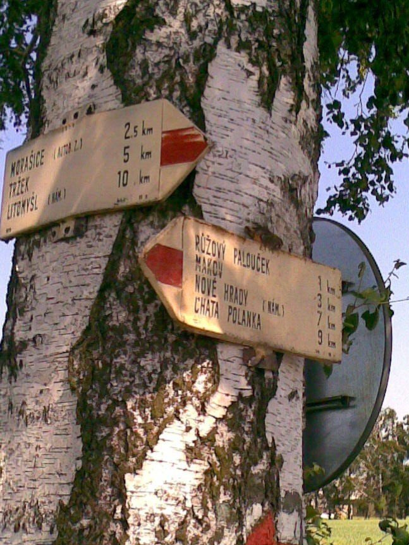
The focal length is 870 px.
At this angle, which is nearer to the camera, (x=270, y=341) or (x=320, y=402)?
(x=270, y=341)

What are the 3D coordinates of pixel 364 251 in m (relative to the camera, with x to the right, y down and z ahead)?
(0.52, -0.07, 2.89)

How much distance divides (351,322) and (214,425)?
3.32 feet

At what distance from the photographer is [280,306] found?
2.04 meters

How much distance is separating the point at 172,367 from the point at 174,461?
0.64ft

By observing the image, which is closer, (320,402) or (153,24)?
(153,24)

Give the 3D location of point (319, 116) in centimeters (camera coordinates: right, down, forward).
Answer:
(31, -42, 242)

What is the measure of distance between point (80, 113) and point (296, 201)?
570mm

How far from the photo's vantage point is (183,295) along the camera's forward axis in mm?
1812

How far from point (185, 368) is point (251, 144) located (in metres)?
0.58

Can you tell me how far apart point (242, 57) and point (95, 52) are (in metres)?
0.35

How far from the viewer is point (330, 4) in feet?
15.0

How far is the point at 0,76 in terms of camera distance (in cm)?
806

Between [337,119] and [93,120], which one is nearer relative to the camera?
[93,120]

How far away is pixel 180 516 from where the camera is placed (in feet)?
5.68

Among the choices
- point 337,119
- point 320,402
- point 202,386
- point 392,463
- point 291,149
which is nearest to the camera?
point 202,386

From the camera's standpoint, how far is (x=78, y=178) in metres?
2.00

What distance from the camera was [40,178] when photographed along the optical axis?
2.10m

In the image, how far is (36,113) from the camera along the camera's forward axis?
225cm

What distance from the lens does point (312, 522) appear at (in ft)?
11.5

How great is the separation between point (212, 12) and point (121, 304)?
2.45ft

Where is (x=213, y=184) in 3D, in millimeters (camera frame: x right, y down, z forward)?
(21, -199, 1977)

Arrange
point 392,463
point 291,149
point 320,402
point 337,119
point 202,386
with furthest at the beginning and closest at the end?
point 392,463 → point 337,119 → point 320,402 → point 291,149 → point 202,386
